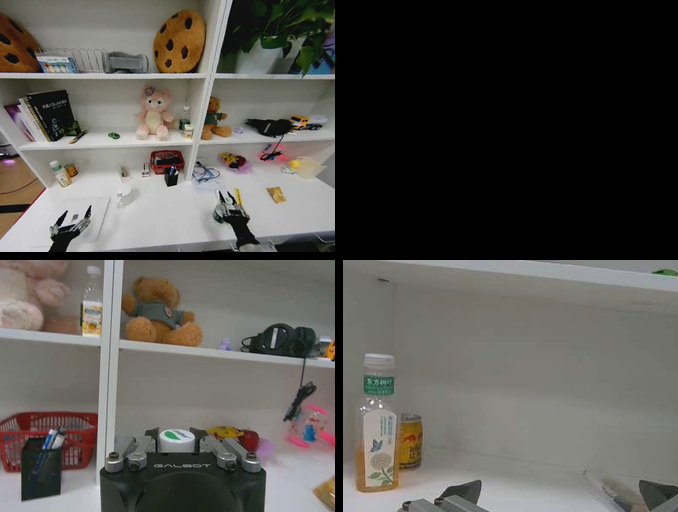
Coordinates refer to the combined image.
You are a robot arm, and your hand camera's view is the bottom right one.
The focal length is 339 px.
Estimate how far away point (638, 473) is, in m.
0.69
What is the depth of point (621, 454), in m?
0.69
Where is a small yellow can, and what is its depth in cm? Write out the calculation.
Location: (409, 442)
Edge pixels: (409, 468), (411, 414)
Size in the image = √((411 - 409)² + (468 - 414)²) = 54 px
True size ≈ 9.5 cm
Distance from the camera = focal length · true size / size in the image = 339 · 9.5 / 54 = 59.6 cm
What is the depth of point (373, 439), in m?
0.49
